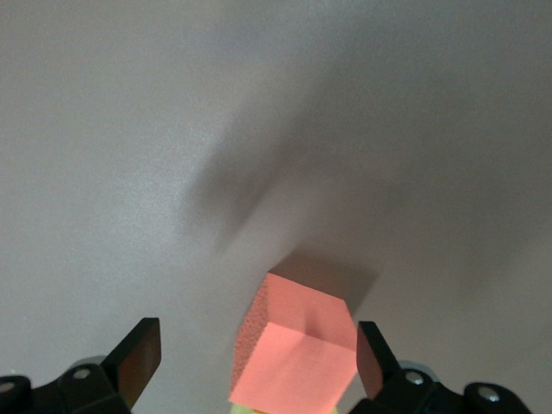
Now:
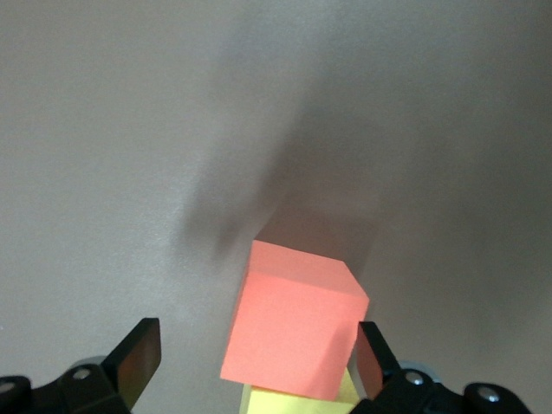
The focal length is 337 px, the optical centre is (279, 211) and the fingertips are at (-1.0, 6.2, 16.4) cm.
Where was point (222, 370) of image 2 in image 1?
[231, 395]
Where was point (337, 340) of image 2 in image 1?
[334, 387]
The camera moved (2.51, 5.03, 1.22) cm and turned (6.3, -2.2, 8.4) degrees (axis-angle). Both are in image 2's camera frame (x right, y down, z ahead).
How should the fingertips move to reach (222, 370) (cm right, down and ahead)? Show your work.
In image 1: (231, 395)
Lens distortion: small
Without the rotation = (231, 395) rotated by (-6.3, 2.2, -8.4) degrees = (273, 450)
Shift in y = 450 - 370 = 80 px
Pixels from centre = 450 - 211 = 239 px
Depth = (focal length * move down - pixels from centre * move ahead) / shift = (337 * 5.03 - 239 * 1.22) / 80 = (1695.11 - 291.58) / 80 = 1403.53 / 80 = 17.5 cm
Right of the camera = (x - centre x) * depth / focal length = (222 - 279) * 17.5 / 337 = -3.0 cm
Down from the camera = (y - centre y) * depth / focal length = (370 - 211) * 17.5 / 337 = 8.3 cm
From the fingertips = (right, down, depth) - fingertips = (-3.0, 8.3, 17.5) - (-1.0, 6.2, 16.4) = (-2.0, 2.1, 1.1) cm
Between the fingers? no
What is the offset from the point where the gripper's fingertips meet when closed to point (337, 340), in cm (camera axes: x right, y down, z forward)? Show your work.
In image 1: (334, 387)
Lens distortion: small
Without the rotation = (334, 387) rotated by (-6.3, 2.2, -8.4) degrees = (381, 427)
Shift in y = 427 - 340 = 87 px
Pixels from centre = 427 - 211 = 216 px
Depth = (focal length * move down - pixels from centre * move ahead) / shift = (337 * 5.03 - 216 * 1.22) / 87 = (1695.11 - 263.52) / 87 = 1431.59 / 87 = 16.5 cm
Right of the camera = (x - centre x) * depth / focal length = (337 - 279) * 16.5 / 337 = 2.8 cm
Down from the camera = (y - centre y) * depth / focal length = (340 - 211) * 16.5 / 337 = 6.3 cm
From the fingertips = (right, down, depth) - fingertips = (2.8, 6.3, 16.5) - (-1.0, 6.2, 16.4) = (3.8, 0.1, 0.1) cm
Between the fingers? maybe
